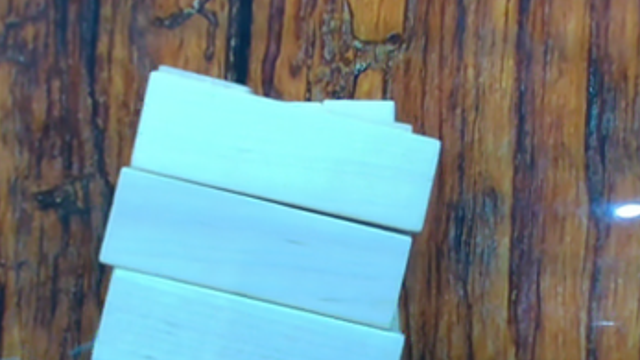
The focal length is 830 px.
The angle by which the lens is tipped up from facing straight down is 4°.
